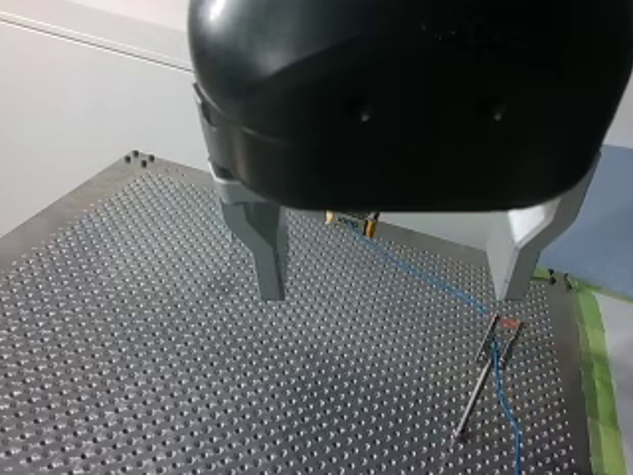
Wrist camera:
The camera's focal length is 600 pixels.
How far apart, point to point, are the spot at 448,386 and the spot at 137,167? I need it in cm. Roughly 66 centimetres.
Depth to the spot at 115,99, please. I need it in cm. Roughly 161 centimetres.
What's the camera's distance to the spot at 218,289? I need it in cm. Roughly 81 centimetres.
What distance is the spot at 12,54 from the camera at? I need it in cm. Roughly 163 centimetres.
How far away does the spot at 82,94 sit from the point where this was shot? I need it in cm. Roughly 163 centimetres.
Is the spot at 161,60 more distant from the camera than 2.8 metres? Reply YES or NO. NO.
